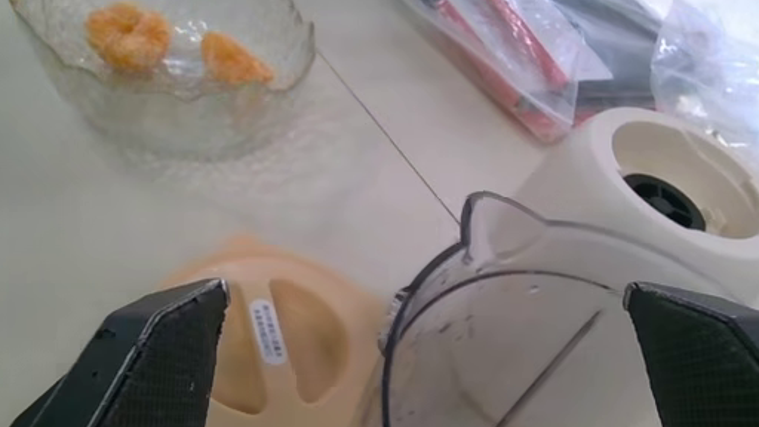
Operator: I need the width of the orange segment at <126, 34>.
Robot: Around 2 inches, I'd say.
